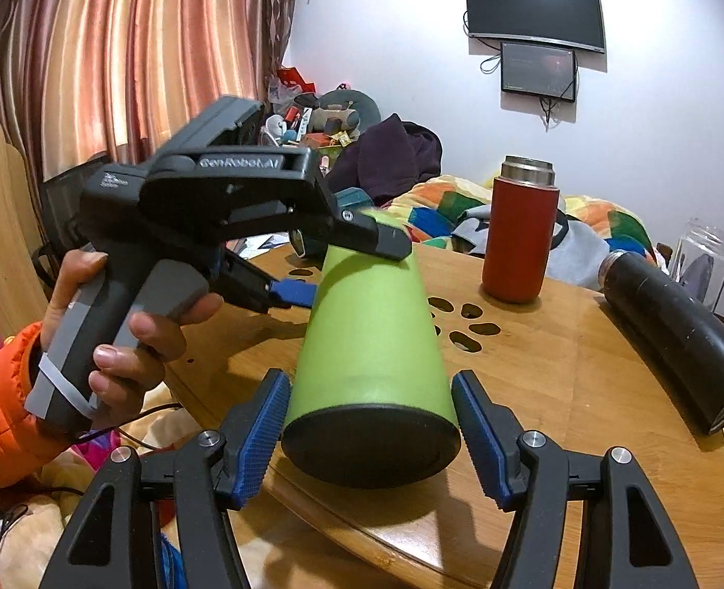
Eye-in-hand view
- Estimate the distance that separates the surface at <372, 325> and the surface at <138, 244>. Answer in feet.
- 0.4ft
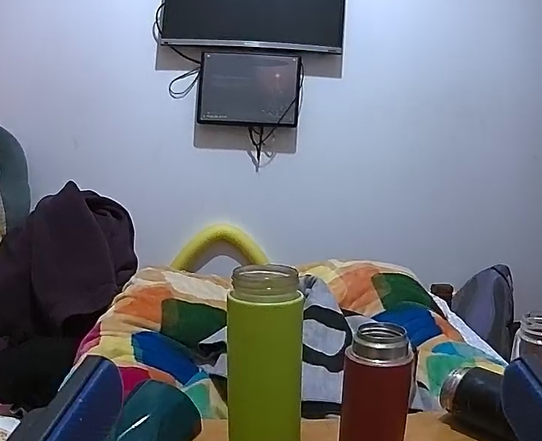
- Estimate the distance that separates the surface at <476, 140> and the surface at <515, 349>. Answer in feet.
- 5.6ft
